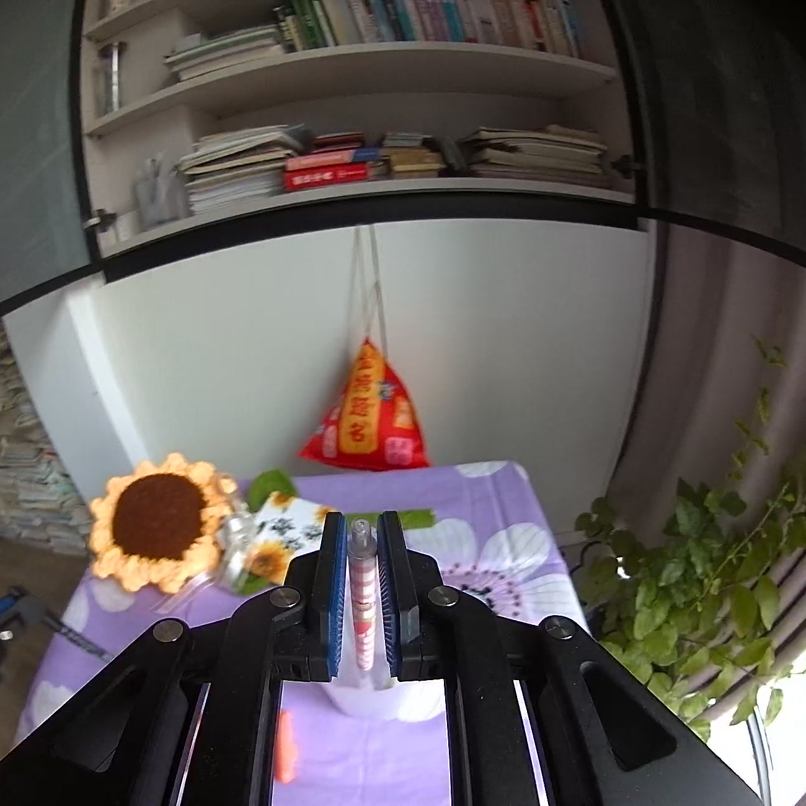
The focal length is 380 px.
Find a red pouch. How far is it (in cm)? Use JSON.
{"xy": [371, 429], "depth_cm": 54.6}
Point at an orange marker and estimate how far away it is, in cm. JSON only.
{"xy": [289, 748], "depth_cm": 21.9}
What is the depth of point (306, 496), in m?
0.48
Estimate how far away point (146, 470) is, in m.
0.47
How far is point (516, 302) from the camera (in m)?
0.58
